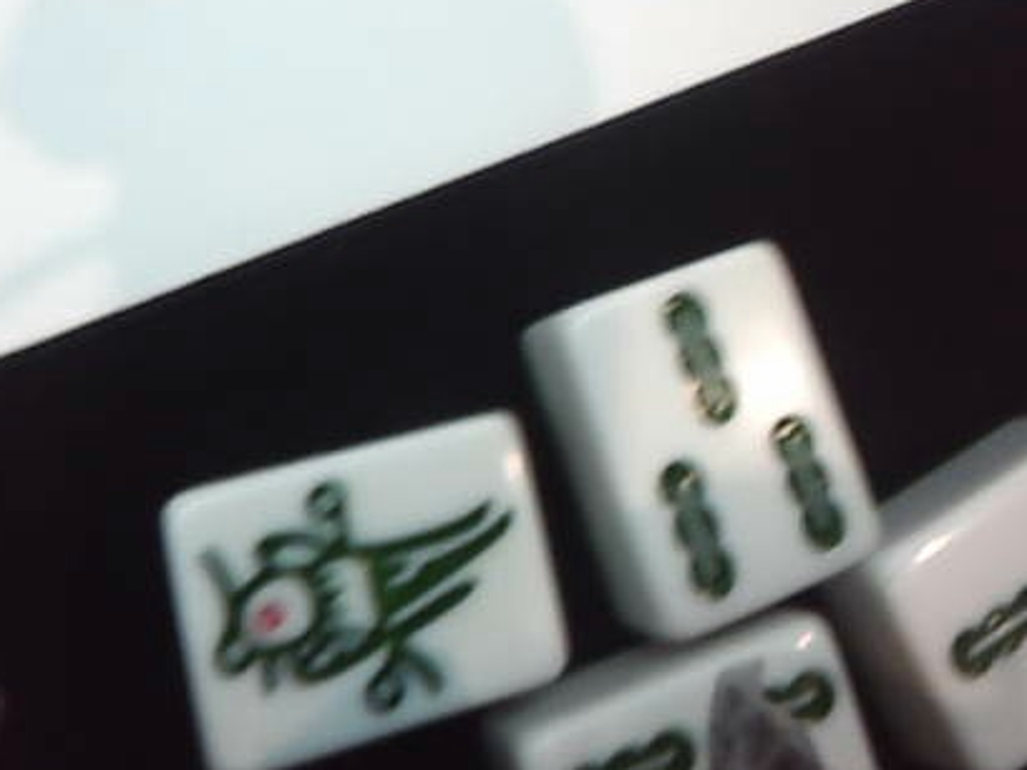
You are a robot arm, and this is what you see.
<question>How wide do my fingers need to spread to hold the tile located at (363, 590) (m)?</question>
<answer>0.05 metres</answer>
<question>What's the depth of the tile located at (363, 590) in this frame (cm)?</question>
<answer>14 centimetres</answer>
